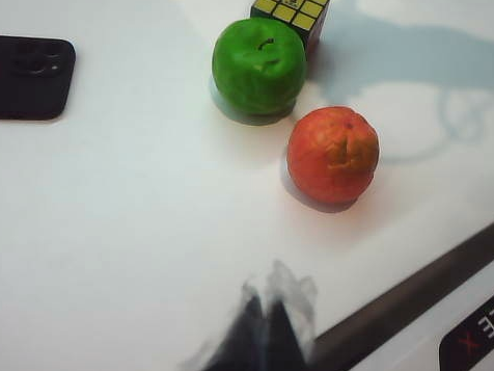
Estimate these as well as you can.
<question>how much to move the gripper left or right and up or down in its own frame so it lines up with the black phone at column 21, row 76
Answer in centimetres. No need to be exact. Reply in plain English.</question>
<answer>To line the gripper up with the black phone at column 21, row 76 in its own frame, it should move 23 centimetres to the left and 7 centimetres down.</answer>
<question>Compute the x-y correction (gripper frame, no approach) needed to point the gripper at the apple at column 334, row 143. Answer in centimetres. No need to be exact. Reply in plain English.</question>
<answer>In the gripper frame, pointing the fingers straight at the apple at column 334, row 143 calls for a shift of 2 centimetres to the right and 9 centimetres down.</answer>
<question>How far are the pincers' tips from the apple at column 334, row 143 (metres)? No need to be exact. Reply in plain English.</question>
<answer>Measured at the fingertips, my distance to the apple at column 334, row 143 is 0.24 metres.</answer>
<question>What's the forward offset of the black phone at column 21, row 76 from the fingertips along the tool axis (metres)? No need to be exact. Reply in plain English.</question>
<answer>The approach depth from the fingertips to the black phone at column 21, row 76 is about 0.29 metres.</answer>
